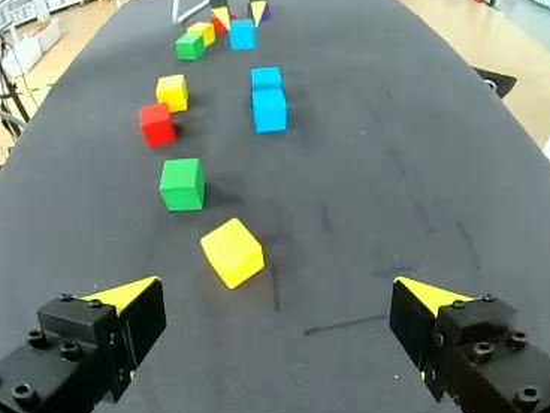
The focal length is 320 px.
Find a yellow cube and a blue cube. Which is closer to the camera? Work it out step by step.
Yellow cube: pixel (230, 249), depth ≈ 19.3 cm
Blue cube: pixel (268, 101), depth ≈ 29.9 cm
Depths: 19.3 < 29.9
Answer: yellow cube
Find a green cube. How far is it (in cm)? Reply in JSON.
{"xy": [181, 181], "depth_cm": 23.1}
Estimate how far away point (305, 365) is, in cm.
17.0
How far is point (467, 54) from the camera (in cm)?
209.0
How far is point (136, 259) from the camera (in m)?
0.218
